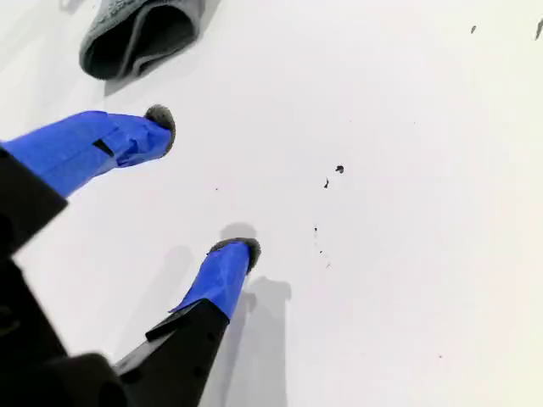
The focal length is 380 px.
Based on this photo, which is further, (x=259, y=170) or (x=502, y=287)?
(x=259, y=170)

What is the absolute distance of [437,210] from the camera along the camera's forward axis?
5.32 inches

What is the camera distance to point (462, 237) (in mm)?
129

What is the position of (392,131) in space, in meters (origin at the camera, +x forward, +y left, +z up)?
(0.153, -0.047, 0.029)

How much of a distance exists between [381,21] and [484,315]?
0.419 ft

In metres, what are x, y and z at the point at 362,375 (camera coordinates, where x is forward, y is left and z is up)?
(0.130, -0.030, -0.058)

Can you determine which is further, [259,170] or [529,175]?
[259,170]

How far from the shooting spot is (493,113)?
137 millimetres

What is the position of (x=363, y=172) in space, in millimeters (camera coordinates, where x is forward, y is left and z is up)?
(153, -35, 12)

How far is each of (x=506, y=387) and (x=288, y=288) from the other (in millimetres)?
77

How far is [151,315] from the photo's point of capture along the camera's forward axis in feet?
0.589

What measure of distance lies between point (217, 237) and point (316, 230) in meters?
0.049

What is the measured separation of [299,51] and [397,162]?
8.1cm

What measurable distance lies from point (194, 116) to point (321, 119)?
7.8cm

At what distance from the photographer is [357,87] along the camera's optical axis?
167 millimetres

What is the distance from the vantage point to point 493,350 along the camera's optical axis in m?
0.115

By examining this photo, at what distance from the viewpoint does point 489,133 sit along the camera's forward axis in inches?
5.32

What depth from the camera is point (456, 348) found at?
119 millimetres

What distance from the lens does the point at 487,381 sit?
0.113 meters

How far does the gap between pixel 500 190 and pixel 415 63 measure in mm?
63
